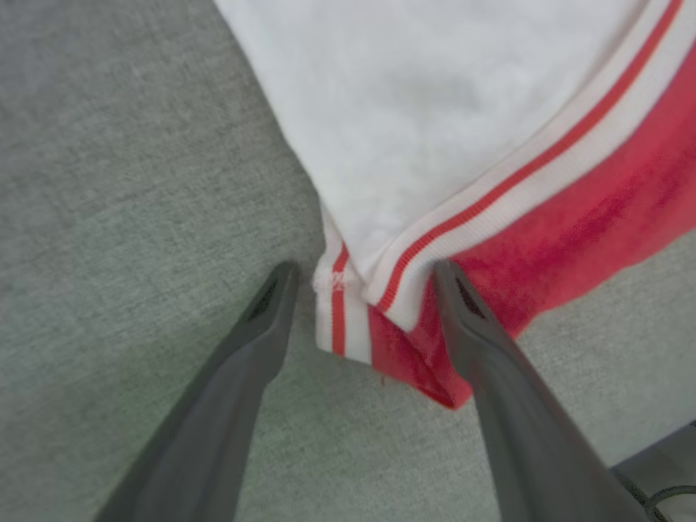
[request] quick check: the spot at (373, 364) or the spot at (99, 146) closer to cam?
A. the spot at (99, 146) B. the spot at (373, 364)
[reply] A
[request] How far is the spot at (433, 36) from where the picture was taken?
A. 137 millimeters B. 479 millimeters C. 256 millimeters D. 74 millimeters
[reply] D
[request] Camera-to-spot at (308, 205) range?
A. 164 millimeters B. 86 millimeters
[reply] B
